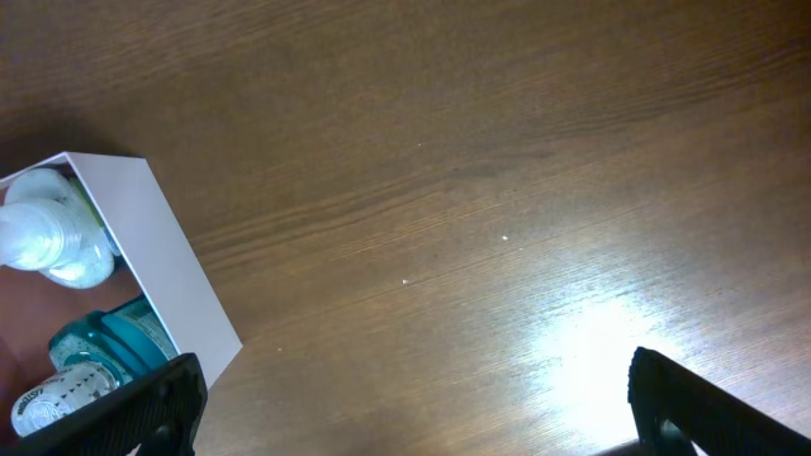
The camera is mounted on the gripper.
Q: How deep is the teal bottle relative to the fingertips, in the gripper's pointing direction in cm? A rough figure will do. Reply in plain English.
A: Estimated 14 cm.
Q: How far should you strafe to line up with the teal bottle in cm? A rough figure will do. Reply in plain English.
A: Best guess: 19 cm left.
